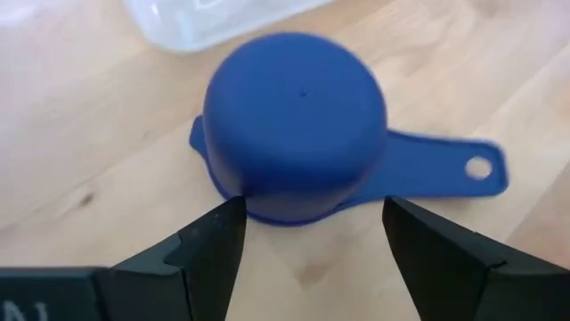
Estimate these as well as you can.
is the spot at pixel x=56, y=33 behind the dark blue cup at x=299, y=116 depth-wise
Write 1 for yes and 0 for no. 1
